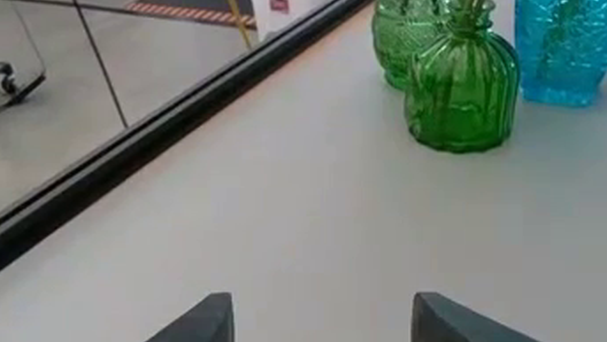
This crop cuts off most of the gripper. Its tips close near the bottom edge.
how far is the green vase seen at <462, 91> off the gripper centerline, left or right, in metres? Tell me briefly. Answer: Should be 0.102 m right.
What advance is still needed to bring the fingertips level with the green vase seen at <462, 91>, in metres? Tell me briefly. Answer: 0.250 m in the pointing direction.
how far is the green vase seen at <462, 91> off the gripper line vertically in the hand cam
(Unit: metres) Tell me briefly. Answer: Target offset 0.017 m up.
